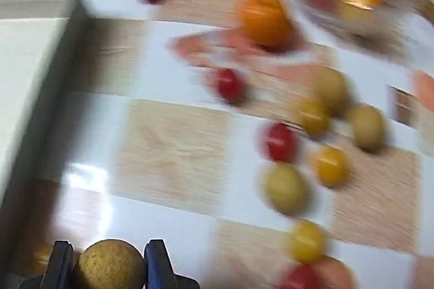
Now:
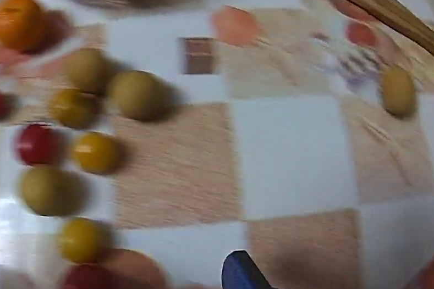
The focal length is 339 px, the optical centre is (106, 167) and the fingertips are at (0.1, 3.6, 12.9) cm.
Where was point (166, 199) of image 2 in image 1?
[369, 221]
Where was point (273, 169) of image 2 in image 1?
out of view
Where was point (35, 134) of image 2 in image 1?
[284, 133]
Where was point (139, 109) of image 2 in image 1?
[372, 140]
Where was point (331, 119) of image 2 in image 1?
out of view
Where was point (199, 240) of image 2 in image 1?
[383, 262]
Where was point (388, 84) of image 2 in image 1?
out of view
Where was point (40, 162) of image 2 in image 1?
[284, 161]
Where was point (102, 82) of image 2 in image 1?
[339, 105]
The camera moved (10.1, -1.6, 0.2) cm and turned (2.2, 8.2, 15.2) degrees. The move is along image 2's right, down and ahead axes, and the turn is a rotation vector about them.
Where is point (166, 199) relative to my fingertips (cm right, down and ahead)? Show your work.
Match in image 1: (369, 221)
Lens distortion: too large to triangulate
Depth ≈ 16.4 cm
Right of the camera = (x - centre x) · depth / focal length = (166 - 106) · 16.4 / 339 = 2.9 cm
Down from the camera = (y - centre y) · depth / focal length = (199 - 167) · 16.4 / 339 = 1.5 cm
Offset = (right, down, depth) - fingertips = (2.9, 1.5, 16.4) - (0.1, 3.6, 12.9) = (2.8, -2.1, 3.5) cm
Between the fingers? no
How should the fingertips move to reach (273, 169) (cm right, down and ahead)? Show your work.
Match in image 1: out of view, so can't triangulate
Depth ≈ 15.6 cm
Right of the camera ≈ 8.4 cm
Down from the camera ≈ 0.1 cm
Offset = (right, down, depth) - fingertips = (8.4, 0.1, 15.6) - (0.1, 3.6, 12.9) = (8.3, -3.5, 2.7) cm
Between the fingers? no
